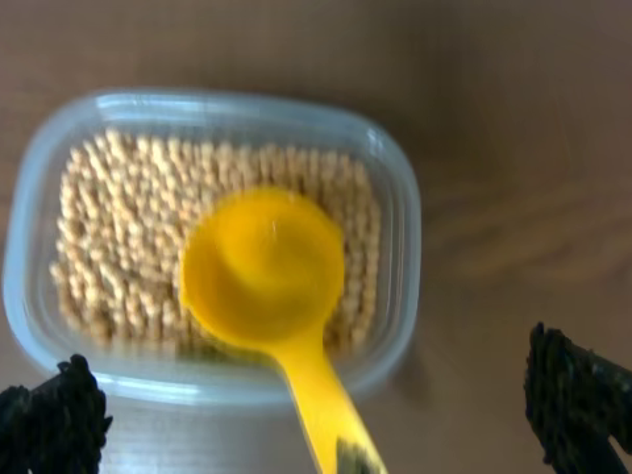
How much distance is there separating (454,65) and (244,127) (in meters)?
0.159

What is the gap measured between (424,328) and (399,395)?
0.040 m

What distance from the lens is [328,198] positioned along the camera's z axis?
0.643 ft

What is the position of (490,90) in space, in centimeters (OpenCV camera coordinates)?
(10.9, -9.2, 27.0)

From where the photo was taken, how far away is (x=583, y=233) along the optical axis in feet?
0.871

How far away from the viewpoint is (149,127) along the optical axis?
179mm

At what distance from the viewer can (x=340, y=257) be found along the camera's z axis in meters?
0.173

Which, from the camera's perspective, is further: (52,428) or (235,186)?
(235,186)

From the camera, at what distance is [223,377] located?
16.6 centimetres

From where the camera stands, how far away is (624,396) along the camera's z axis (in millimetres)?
71

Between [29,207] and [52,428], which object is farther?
[29,207]

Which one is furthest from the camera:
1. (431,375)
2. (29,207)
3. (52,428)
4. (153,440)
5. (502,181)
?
(502,181)

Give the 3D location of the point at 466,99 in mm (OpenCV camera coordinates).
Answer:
(93, -85, 267)

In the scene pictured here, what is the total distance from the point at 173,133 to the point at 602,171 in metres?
0.257

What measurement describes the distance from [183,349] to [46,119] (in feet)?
0.520

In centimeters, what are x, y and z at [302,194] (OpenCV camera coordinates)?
(-0.7, -2.0, 19.8)

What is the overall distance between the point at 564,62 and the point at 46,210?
0.308 metres

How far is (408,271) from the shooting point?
0.175m

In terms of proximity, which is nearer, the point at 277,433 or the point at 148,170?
the point at 148,170

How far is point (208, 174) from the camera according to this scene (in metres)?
0.196

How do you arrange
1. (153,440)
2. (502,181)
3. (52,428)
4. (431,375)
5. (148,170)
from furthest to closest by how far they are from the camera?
(502,181), (431,375), (153,440), (148,170), (52,428)

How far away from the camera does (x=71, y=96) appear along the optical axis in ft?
0.778

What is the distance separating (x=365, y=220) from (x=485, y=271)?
101mm
